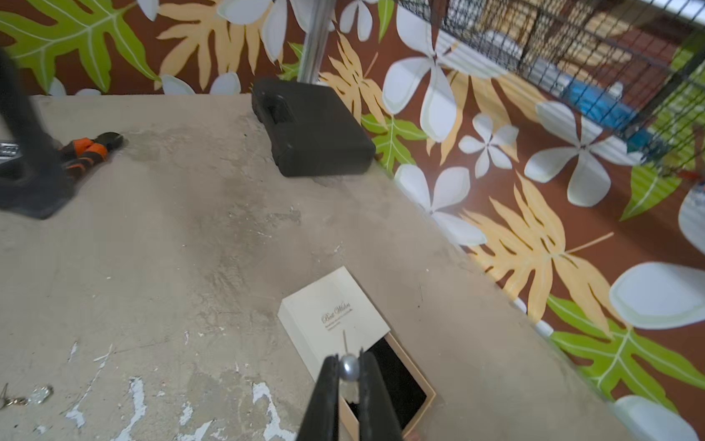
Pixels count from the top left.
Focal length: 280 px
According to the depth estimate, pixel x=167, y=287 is 305 mm from the camera.
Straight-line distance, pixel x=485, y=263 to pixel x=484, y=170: 162 mm.
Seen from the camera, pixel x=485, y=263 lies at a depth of 537 mm.
